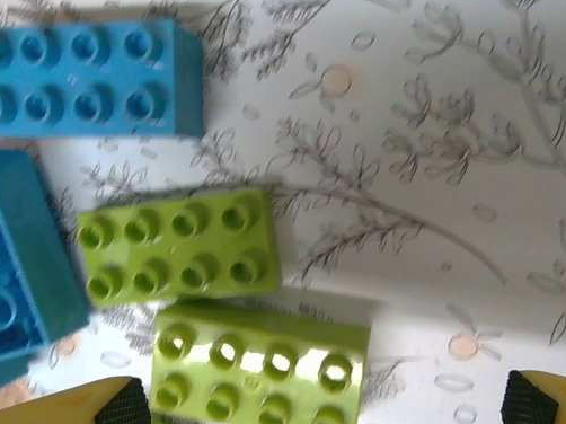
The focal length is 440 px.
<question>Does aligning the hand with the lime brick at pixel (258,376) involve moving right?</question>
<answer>No.</answer>
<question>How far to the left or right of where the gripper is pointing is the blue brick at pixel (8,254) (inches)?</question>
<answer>Roughly 4.0 inches to the left for the blue brick at pixel (8,254).</answer>
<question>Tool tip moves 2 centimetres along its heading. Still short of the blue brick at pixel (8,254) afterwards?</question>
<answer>Yes.</answer>
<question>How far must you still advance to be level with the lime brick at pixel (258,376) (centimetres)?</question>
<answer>2.8 centimetres in the pointing direction.</answer>
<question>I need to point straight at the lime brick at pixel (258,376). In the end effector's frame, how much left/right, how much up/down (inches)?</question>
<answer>The in-plane displacement from the gripper axis to the lime brick at pixel (258,376) amounts to 0.7 inches to the left and 0.9 inches down.</answer>
